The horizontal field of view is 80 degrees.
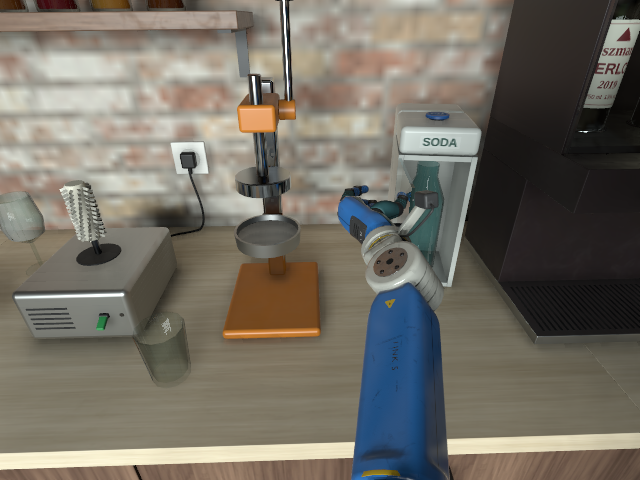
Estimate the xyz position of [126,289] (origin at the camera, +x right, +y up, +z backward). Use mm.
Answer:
(-333, -85, -657)

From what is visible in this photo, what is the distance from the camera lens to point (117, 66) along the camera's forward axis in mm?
869

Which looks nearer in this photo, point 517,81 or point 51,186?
point 517,81

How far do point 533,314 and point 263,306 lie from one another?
51.6 centimetres

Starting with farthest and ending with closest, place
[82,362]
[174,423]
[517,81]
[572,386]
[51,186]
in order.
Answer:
[51,186]
[517,81]
[82,362]
[572,386]
[174,423]

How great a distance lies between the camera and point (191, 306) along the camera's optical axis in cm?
78.0

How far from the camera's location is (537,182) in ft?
2.168

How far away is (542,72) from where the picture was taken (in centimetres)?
64.0

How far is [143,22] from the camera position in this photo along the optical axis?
63.8cm

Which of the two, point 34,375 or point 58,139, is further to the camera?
point 58,139

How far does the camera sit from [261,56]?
0.868 meters

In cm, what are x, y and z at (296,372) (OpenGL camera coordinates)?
(-3.9, -22.0, -63.3)

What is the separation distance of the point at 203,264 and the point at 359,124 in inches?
20.23

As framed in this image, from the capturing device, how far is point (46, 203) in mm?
1033

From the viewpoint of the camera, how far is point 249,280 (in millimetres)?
822

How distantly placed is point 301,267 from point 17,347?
1.801 ft

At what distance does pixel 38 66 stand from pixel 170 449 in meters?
0.876

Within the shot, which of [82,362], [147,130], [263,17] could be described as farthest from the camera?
[147,130]

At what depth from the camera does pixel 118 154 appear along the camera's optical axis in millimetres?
972

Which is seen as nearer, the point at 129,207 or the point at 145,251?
the point at 145,251

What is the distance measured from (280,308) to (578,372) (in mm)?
523

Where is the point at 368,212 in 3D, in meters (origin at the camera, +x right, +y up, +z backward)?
(0.067, 0.038, -0.523)

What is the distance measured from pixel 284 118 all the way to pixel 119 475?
0.601 m
